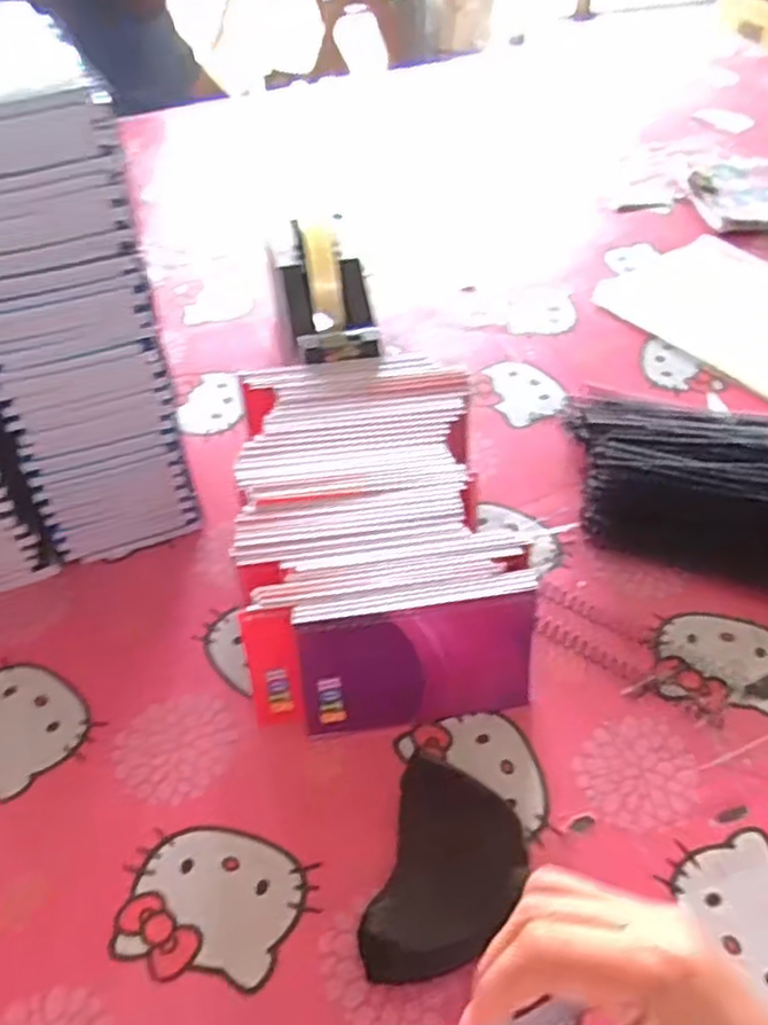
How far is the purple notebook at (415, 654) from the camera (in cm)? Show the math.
Edges: (301, 683), (531, 648)
Actual size ≈ 12.8 cm
Size in the image = √((531 - 301)² + (683 - 648)²) = 233 px
Focal length ≈ 770 px
Depth = focal length · actual size / size in the image = 770 · 12.8 / 233 = 42.3 cm
